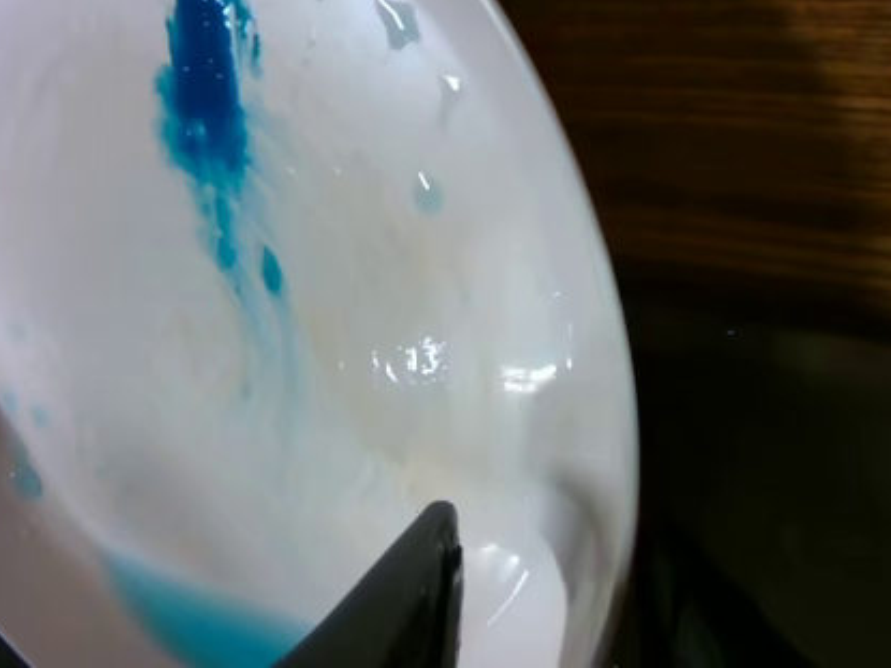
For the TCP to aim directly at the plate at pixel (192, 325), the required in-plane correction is 6.7 centimeters left and 1.0 centimeters up.
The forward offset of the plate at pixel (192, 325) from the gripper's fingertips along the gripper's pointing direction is 4.2 centimeters.
